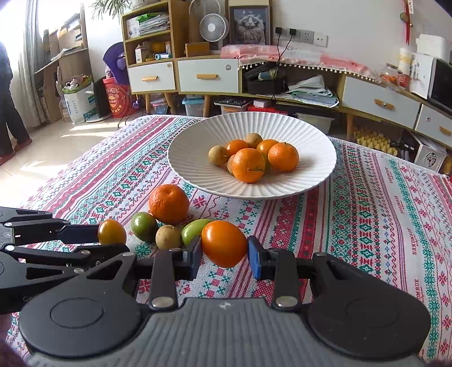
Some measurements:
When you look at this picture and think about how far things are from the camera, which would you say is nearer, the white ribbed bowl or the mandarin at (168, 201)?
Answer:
the mandarin
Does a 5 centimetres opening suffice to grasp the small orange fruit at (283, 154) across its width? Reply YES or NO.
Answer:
YES
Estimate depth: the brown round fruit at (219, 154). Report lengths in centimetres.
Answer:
about 25.5 centimetres
